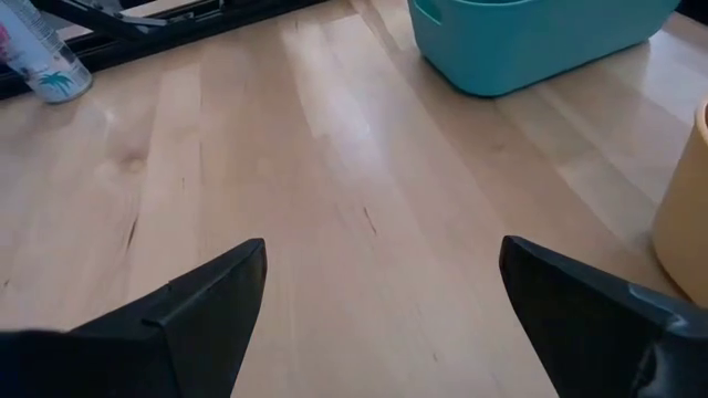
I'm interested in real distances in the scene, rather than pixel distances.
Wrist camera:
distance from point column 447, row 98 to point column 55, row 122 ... 40.3 cm.
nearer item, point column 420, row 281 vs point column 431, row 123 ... Point column 420, row 281.
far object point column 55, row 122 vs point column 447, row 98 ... Point column 55, row 122.
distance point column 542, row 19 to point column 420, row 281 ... 18.3 cm.
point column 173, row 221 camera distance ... 25.7 cm.
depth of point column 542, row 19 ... 22.7 cm.
